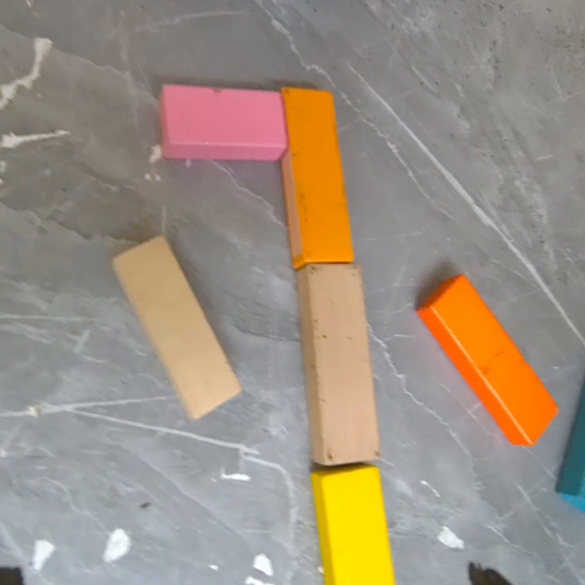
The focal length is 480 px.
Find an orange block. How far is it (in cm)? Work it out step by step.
Pixel: (320, 176)
Opposite edges: (305, 89), (323, 262)
Span in the image = √((323 - 305)² + (262 - 89)²) = 174 px
Real span ≈ 8.6 cm
Depth = focal length · real span / span in the image = 480 · 8.6 / 174 = 23.7 cm
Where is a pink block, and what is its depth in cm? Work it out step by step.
Pixel: (223, 122)
Opposite edges: (161, 121), (286, 125)
Span in the image = √((286 - 161)² + (125 - 121)²) = 125 px
Real span ≈ 6.2 cm
Depth = focal length · real span / span in the image = 480 · 6.2 / 125 = 23.8 cm
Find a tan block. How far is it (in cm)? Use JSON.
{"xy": [338, 363], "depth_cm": 23.0}
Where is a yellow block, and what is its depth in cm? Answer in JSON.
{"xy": [360, 582], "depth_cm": 21.6}
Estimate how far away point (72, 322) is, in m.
0.21
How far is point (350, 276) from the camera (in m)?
0.24
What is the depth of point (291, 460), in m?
0.23
